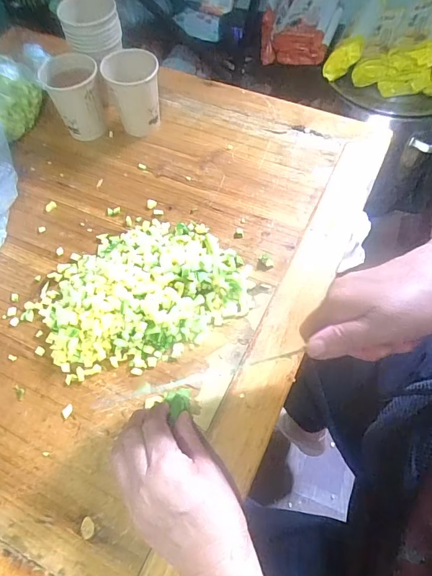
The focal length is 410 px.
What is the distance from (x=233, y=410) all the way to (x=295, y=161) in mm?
340

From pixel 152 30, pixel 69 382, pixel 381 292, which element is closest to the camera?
pixel 381 292

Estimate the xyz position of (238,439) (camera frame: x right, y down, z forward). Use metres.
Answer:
(0.020, 0.138, 0.370)

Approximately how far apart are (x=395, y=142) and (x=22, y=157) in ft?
3.067

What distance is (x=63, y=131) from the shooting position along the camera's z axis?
1.900 ft

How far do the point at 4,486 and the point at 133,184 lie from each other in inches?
14.39

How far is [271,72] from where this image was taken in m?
1.181

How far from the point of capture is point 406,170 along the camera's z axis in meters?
1.188

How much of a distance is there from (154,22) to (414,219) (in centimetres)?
100.4

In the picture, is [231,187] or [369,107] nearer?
[231,187]

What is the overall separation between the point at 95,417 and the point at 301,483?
720 millimetres

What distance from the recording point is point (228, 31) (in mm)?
1129

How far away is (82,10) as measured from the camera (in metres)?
0.540

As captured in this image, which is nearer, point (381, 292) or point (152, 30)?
point (381, 292)

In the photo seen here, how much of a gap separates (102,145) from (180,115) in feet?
0.400

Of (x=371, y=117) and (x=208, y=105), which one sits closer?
(x=208, y=105)

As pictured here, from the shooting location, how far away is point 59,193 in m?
0.530

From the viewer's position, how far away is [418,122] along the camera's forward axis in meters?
0.993

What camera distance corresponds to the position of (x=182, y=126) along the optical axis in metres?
0.584

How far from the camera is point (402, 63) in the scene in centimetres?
95.6

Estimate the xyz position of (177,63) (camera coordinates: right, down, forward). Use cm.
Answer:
(-12.2, -70.8, 128.0)

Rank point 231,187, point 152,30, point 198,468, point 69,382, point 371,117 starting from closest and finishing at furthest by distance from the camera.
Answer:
point 198,468
point 69,382
point 231,187
point 371,117
point 152,30

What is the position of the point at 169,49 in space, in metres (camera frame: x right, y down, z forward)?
(-0.142, -0.721, 1.232)
